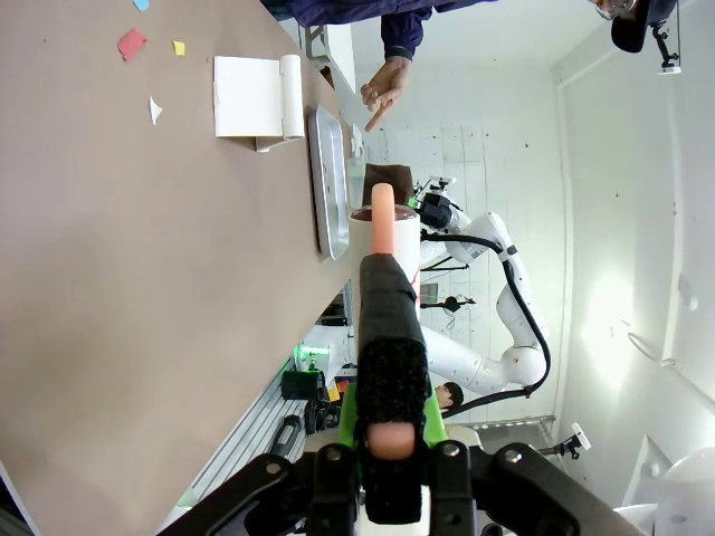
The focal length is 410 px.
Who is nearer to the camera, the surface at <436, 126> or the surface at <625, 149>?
the surface at <625, 149>
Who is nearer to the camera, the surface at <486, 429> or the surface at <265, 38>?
the surface at <265, 38>
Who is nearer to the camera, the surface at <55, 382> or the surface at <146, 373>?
the surface at <55, 382>
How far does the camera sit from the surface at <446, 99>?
3.60 metres
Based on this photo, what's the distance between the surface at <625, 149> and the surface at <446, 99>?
1.83 metres
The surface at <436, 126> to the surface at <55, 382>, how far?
3.89 metres
